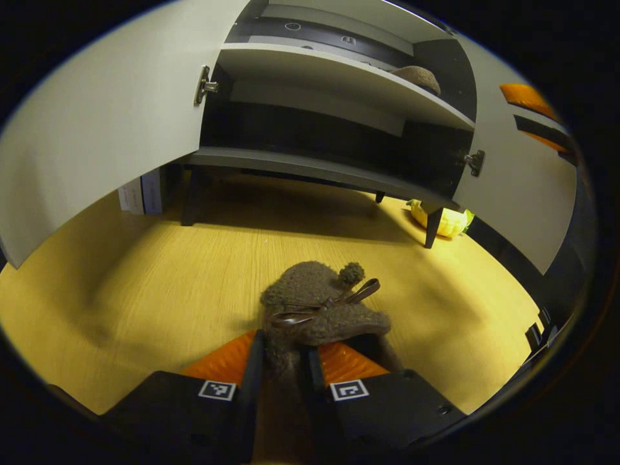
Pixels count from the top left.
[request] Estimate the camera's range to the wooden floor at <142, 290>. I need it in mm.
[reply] 151 millimetres from the camera.
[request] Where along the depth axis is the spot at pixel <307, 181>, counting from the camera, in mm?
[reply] 571 millimetres, roughly.
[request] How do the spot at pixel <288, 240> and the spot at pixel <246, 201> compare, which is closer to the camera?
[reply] Should be the spot at pixel <288, 240>.
